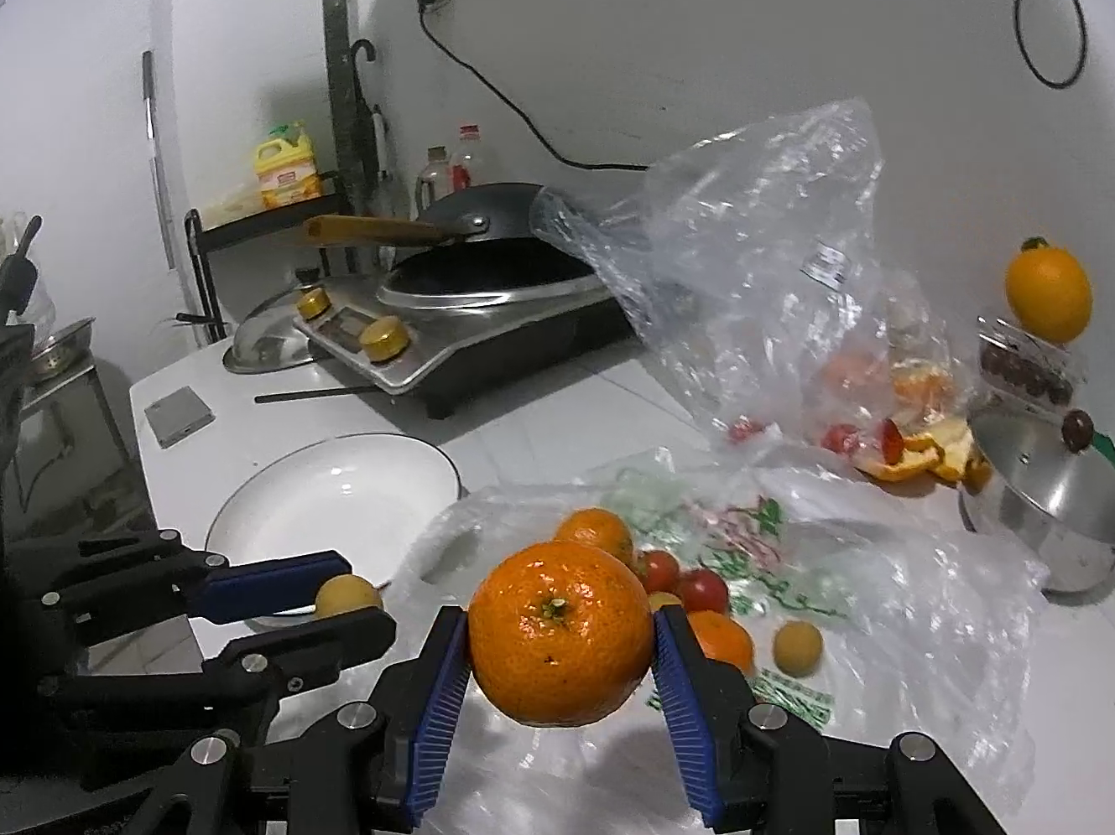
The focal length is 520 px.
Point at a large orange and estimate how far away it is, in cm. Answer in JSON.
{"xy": [560, 632], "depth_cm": 10.0}
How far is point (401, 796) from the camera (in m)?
0.06
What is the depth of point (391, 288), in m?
0.50
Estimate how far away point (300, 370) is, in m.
0.58
